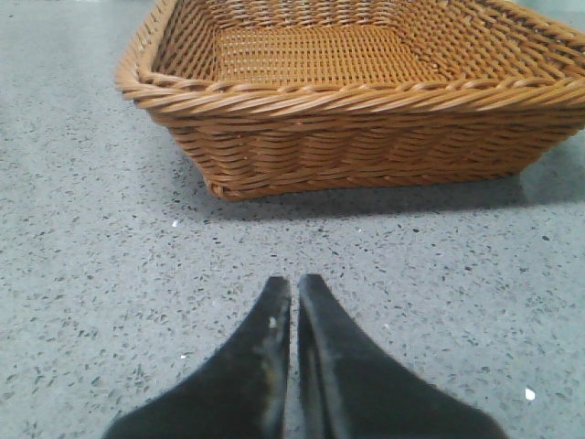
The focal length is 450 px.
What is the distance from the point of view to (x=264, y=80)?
33.1 centimetres

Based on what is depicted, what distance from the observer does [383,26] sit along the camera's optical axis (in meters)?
0.45

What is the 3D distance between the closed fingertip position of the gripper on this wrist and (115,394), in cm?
6.6

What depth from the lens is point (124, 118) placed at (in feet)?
0.97

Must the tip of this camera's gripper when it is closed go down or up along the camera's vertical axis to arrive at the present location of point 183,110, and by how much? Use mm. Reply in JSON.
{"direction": "up", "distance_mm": 66}

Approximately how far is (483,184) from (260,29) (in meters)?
0.28

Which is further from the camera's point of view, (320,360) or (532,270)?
(532,270)

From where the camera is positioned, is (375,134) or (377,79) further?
(377,79)

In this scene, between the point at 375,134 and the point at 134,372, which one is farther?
the point at 375,134

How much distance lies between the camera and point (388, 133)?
0.641 ft

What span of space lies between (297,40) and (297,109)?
26.3 cm

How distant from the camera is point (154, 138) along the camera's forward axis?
10.87 inches

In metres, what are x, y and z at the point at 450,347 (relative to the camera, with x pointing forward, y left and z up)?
(0.159, -0.055, -0.051)

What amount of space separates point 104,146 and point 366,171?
15.4 cm

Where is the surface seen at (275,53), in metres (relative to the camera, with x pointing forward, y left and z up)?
(0.378, 0.015, 0.124)

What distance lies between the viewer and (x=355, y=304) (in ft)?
0.57

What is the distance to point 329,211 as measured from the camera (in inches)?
8.71

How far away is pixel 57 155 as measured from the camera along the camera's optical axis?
25.7 cm

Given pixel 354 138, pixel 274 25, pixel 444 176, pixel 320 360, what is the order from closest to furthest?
pixel 320 360, pixel 354 138, pixel 444 176, pixel 274 25

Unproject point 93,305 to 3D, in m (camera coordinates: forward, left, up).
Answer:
(0.169, 0.074, -0.039)

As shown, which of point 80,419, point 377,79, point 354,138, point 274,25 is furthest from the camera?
point 274,25

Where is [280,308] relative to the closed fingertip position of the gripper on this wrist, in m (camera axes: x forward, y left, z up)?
(-0.024, 0.002, 0.011)

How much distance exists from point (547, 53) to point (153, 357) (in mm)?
258

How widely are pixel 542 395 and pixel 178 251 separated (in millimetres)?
144

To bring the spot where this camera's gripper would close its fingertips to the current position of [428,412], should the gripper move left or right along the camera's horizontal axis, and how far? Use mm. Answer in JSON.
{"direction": "right", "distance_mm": 17}

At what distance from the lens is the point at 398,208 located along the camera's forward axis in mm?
225

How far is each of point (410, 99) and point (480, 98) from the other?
1.09 inches
